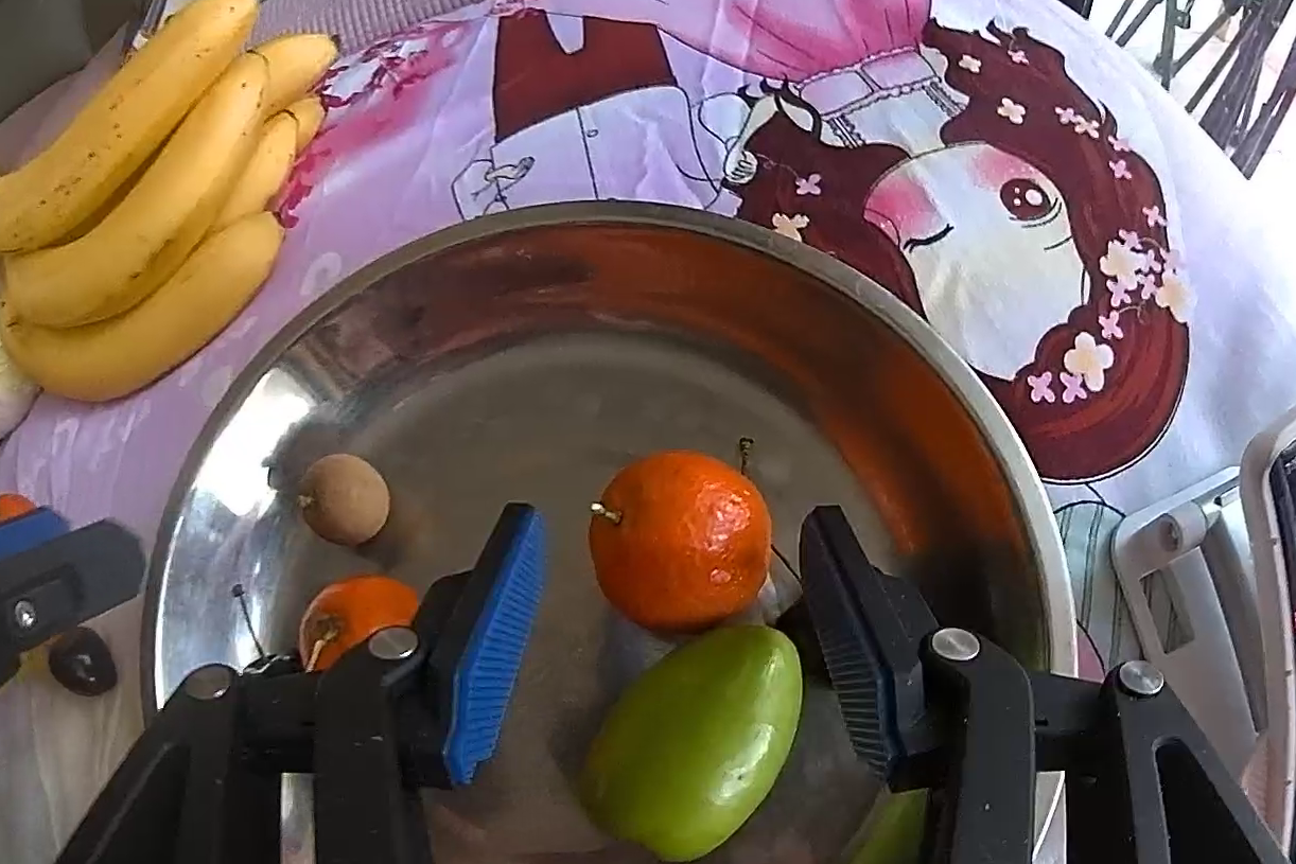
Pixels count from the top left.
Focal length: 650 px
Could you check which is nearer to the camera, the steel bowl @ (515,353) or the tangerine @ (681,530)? The tangerine.
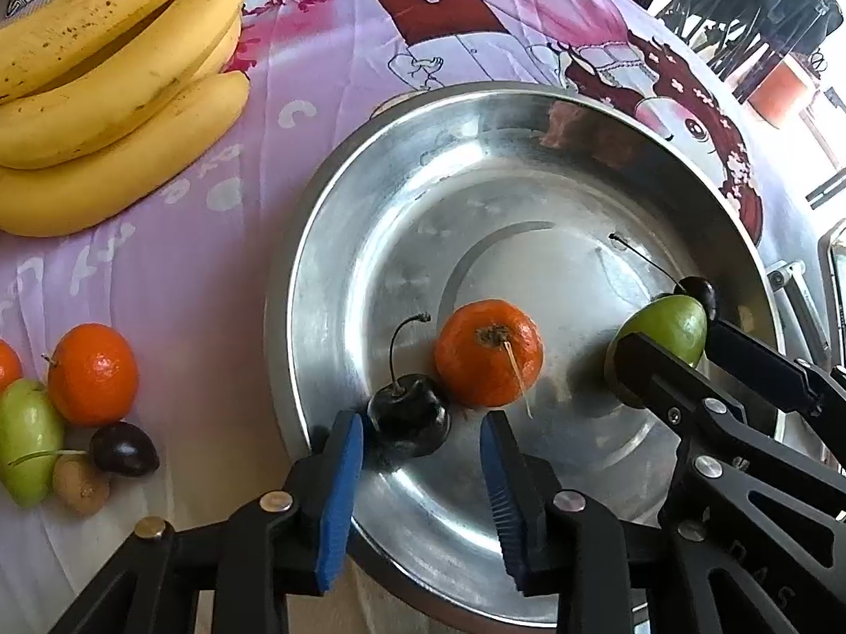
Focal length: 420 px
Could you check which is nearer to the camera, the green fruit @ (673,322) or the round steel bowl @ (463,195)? The green fruit.
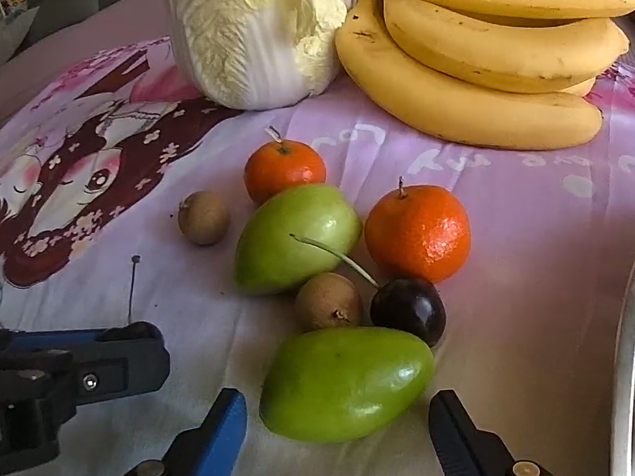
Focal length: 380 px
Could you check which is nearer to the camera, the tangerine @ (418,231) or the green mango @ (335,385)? The green mango.
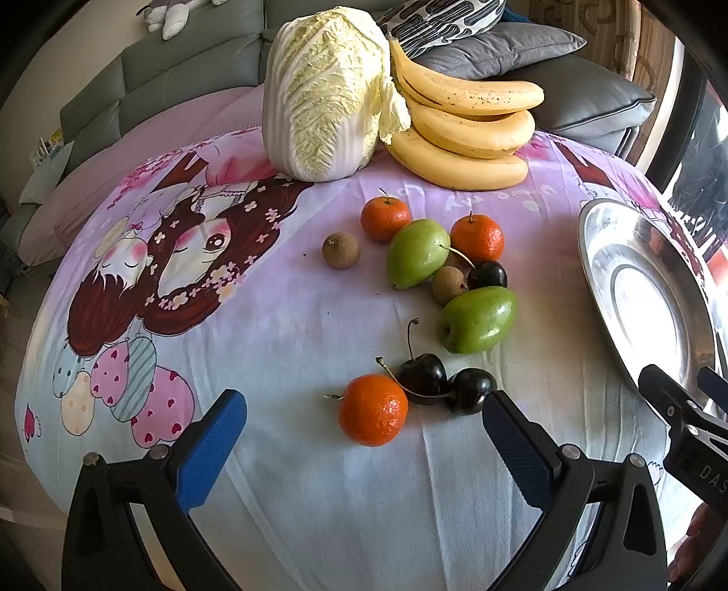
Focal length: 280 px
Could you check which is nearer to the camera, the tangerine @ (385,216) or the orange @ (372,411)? The orange.
